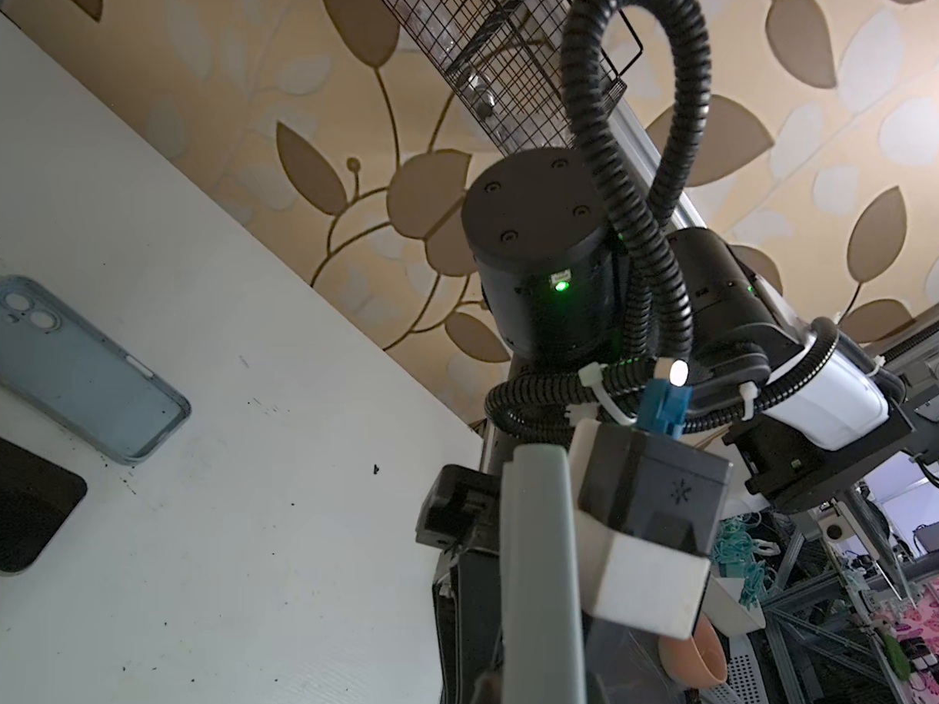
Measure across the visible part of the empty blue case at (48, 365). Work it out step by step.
Real size ≈ 7.9 cm
Endpoints: (25, 401), (81, 316)
Size in pixels = √((81 - 25)² + (401 - 316)²) = 102 px
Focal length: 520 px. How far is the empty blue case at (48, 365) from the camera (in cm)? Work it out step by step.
Depth = focal length × real size / size in pixels = 520 × 7.9 / 102 = 40.3 cm
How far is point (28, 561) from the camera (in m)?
0.314
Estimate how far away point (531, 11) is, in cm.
50.8
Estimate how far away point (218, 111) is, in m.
0.609
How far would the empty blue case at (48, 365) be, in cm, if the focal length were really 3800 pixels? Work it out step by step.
Depth = focal length × real size / size in pixels = 3800 × 7.9 / 102 = 294.3 cm
